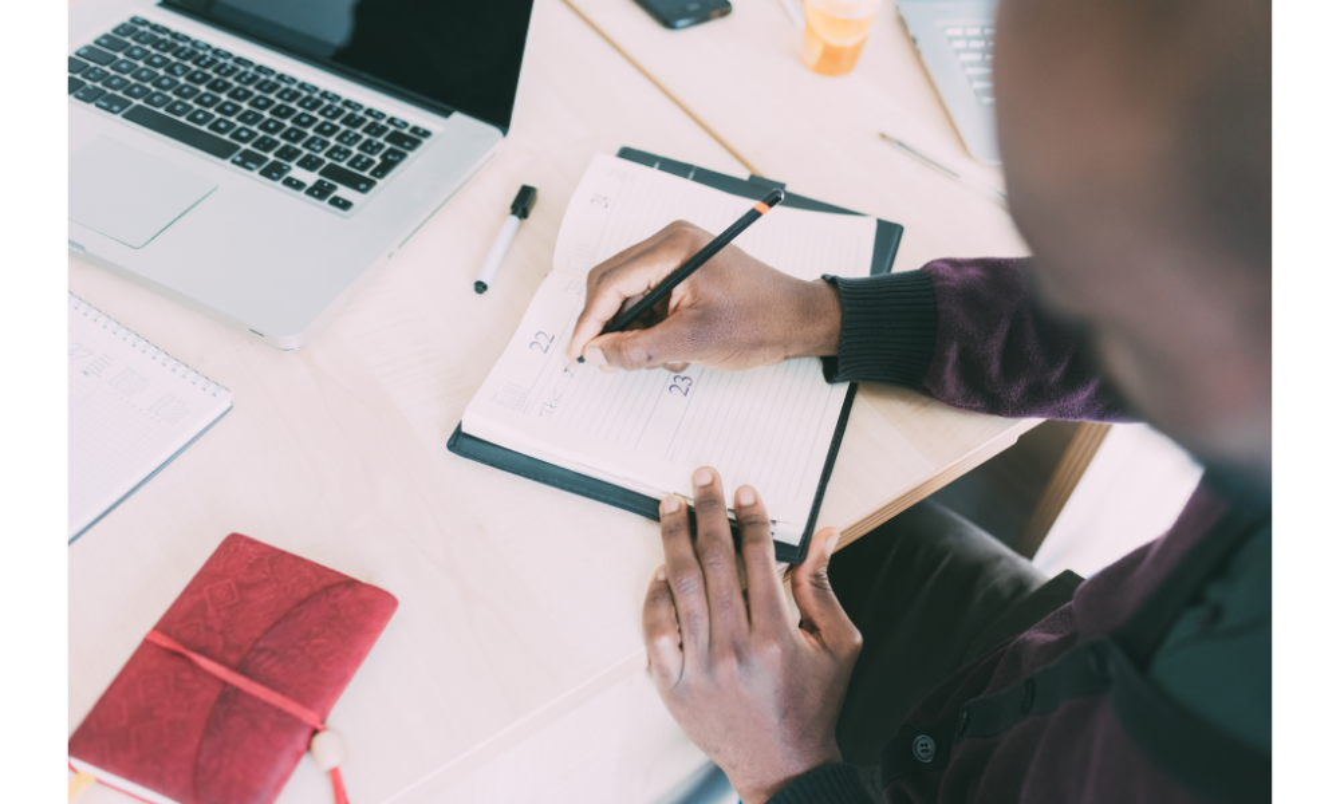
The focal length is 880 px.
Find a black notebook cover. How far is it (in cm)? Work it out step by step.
Location: (643, 501)
Opposite edges: (575, 493), (832, 208)
Size in pixels = sqrt((832 - 575)^2 + (493 - 208)^2) = 384 px
True size: about 18.5 cm
Depth = focal length * true size / size in pixels = 880 * 18.5 / 384 = 42.4 cm
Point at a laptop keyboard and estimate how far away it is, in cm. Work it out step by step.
Location: (243, 111)
Opposite edges: (77, 52), (395, 168)
Size in pixels = sqrt((395 - 77)^2 + (168 - 52)^2) = 338 px
True size: about 20.7 cm
Depth = focal length * true size / size in pixels = 880 * 20.7 / 338 = 53.9 cm
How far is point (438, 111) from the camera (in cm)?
56.1
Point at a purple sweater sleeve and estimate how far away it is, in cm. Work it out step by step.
Location: (969, 342)
Opposite edges: (843, 307), (1130, 417)
Size in pixels = sqrt((1130 - 843)^2 + (417 - 307)^2) = 307 px
True size: about 16.3 cm
Depth = focal length * true size / size in pixels = 880 * 16.3 / 307 = 46.7 cm
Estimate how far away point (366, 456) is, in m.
0.426
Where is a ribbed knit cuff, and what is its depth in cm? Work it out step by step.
Location: (885, 328)
Opposite edges: (863, 379), (910, 271)
Size in pixels = sqrt((910 - 863)^2 + (379 - 271)^2) = 118 px
True size: about 6.2 cm
Depth = focal length * true size / size in pixels = 880 * 6.2 / 118 = 46.2 cm
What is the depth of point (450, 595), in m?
0.388
